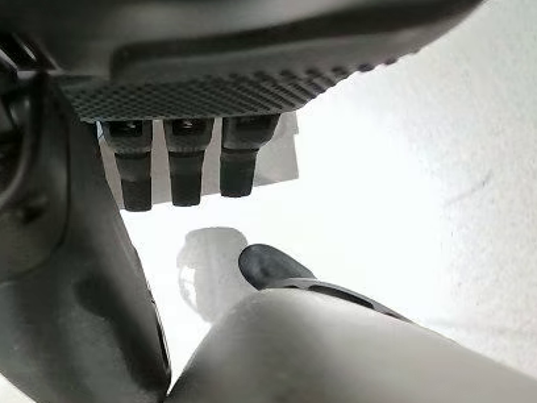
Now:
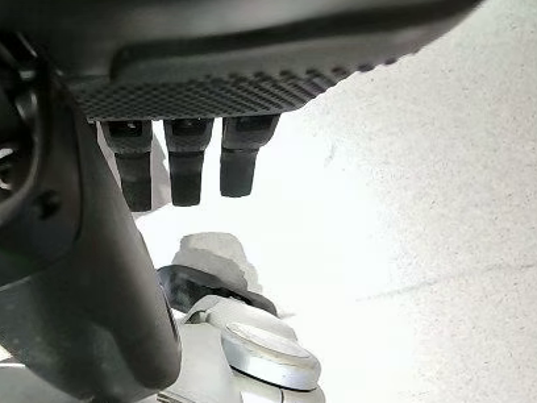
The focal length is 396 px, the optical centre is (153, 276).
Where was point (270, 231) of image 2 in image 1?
[387, 241]
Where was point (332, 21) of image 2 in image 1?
on the gripper
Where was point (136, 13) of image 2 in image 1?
on the gripper
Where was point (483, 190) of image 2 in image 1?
out of view
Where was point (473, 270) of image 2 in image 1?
out of view
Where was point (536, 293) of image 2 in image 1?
out of view
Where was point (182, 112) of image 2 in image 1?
on the gripper
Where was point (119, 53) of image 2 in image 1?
on the gripper
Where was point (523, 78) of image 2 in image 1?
out of view
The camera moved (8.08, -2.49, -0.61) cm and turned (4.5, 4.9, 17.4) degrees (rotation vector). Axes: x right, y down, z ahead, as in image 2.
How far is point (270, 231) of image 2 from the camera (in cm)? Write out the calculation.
In image 1: (387, 241)
Lens distortion: small
Corrected for the turn = (387, 241) rotated by (-4.5, -4.9, -17.4) degrees = (327, 213)
Shift in x = 327 - 270 = 57 px
Pixels from centre = 327 - 153 = 174 px
Depth = (focal length × move right - pixels from centre × move ahead) / shift = (396 × 8.08 - 174 × (-0.61)) / 57 = (3199.68 - (-106.14)) / 57 = 3305.82 / 57 = 58.0 cm
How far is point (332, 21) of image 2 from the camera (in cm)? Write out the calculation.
In image 1: it moves with the camera, so can't triangulate
Estimated depth ≈ 4.8 cm
